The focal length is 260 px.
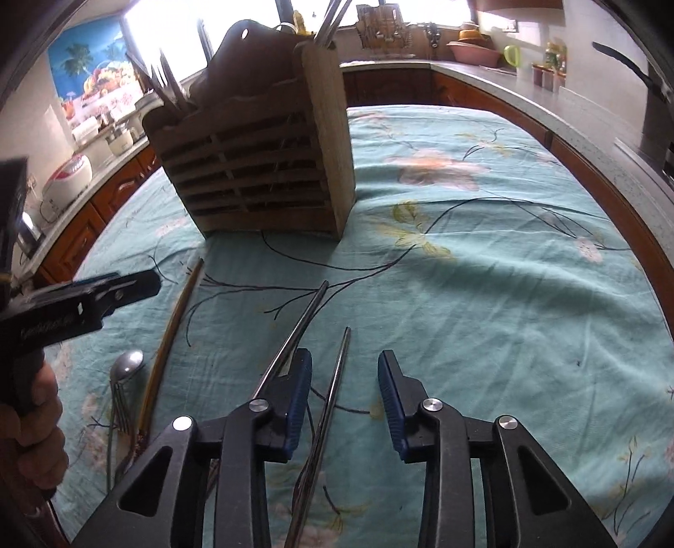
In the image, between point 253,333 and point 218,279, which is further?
point 218,279

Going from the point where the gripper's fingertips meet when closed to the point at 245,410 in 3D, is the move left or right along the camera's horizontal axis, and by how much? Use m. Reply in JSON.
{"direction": "left", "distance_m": 0.032}

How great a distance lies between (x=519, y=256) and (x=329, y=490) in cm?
18.2

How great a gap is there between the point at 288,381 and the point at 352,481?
0.188ft

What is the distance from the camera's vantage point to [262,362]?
0.454 ft

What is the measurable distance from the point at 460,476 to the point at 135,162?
1.484 m

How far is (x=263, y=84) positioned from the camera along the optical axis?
0.350 ft

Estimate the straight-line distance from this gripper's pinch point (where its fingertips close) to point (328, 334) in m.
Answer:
0.020

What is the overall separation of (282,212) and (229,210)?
0.163ft

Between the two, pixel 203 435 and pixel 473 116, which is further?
pixel 473 116

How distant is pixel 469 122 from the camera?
0.318m

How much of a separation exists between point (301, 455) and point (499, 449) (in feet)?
0.289

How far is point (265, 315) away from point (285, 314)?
0.014 m

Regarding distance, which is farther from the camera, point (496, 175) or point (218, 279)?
point (496, 175)

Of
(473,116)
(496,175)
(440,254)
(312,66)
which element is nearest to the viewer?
(312,66)

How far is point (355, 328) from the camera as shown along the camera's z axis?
143mm

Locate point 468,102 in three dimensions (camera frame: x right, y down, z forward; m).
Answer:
(0.388, -0.573, 0.572)

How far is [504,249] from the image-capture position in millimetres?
156

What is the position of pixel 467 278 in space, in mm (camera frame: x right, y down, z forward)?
(78, -7, 148)

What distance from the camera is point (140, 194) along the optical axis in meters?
0.392

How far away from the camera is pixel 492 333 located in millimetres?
125

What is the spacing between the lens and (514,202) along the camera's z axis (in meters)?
0.184

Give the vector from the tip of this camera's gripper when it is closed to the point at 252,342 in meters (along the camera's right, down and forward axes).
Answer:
(-0.054, -0.004, 0.018)

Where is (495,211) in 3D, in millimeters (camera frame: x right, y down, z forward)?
(126, -64, 181)

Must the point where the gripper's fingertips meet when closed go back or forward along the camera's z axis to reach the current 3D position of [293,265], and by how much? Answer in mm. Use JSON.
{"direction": "forward", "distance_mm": 50}

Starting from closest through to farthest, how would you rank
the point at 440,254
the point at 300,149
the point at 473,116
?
the point at 300,149
the point at 440,254
the point at 473,116

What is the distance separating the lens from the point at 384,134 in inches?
11.92
